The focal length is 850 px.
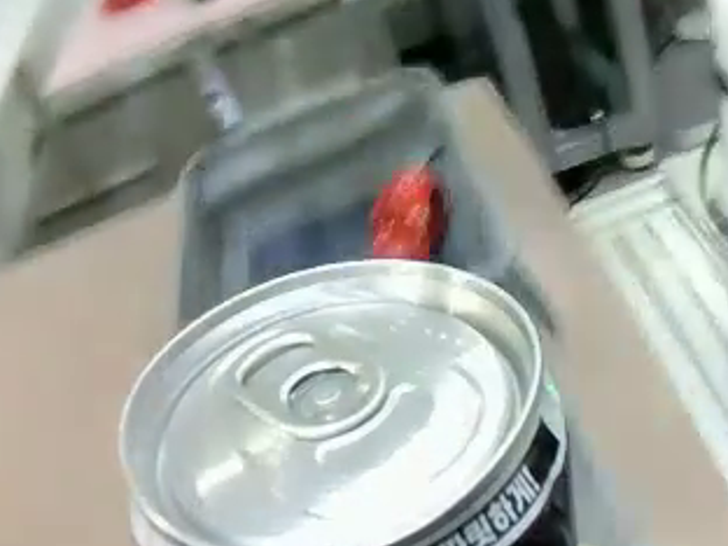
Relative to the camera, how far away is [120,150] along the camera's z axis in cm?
293.4

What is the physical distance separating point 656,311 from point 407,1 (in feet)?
6.098

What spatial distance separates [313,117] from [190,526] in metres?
0.628

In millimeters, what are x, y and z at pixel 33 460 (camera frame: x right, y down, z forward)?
(-261, 147, 624)

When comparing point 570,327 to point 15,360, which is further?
point 15,360

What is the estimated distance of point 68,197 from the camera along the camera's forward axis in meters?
2.813

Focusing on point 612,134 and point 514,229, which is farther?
point 612,134

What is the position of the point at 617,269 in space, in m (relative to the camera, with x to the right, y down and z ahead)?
(0.232, -0.004, 0.754)

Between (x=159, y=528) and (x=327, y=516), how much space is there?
0.022 m

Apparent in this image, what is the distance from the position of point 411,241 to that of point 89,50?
4.225 feet

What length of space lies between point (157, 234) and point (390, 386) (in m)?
0.718

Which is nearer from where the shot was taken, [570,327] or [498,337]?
[498,337]

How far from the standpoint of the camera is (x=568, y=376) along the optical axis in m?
0.513

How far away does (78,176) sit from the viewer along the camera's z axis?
9.567ft

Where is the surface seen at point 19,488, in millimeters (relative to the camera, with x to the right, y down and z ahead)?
(-266, 166, 605)

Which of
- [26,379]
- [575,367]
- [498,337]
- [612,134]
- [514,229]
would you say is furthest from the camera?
[612,134]

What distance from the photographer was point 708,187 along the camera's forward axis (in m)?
0.755

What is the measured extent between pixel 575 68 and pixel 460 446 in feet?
6.725

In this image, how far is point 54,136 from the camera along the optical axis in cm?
325.8

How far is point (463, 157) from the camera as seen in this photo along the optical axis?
22.79 inches

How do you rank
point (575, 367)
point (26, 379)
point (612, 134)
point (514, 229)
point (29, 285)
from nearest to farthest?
point (575, 367) < point (514, 229) < point (26, 379) < point (29, 285) < point (612, 134)

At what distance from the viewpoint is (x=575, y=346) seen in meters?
0.530

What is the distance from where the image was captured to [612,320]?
53.5 cm
